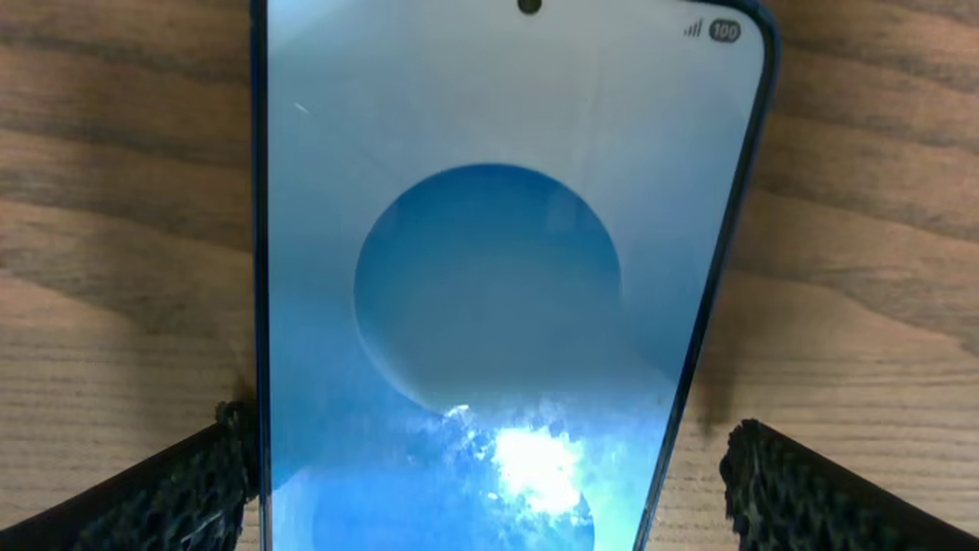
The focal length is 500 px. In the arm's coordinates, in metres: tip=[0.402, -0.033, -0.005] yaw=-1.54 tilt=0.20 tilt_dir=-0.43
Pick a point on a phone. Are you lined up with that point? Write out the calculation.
Phone: pixel (508, 140)
Where the gripper would land: (488, 452)
Offset right in the picture ≈ 0.002 m
Offset up in the picture ≈ 0.058 m
Picture right, in the arm's axes = (cos(yaw), sin(yaw)) = (cos(-1.54), sin(-1.54)) = (0.031, -1.000)
Picture up, in the arm's axes = (-sin(yaw), cos(yaw)) = (1.000, 0.031)
Move = offset right * picture right + offset up * picture up = 0.002 * (0.031, -1.000) + 0.058 * (1.000, 0.031) = (0.058, 0.000) m
Goal = tip + move = (0.402, -0.033) + (0.058, 0.000) = (0.460, -0.033) m
Distance to move = sqrt(0.058^2 + 0.000^2) = 0.058 m
Lined up (within 0.02 m)? 0.058 >= 0.02, so no
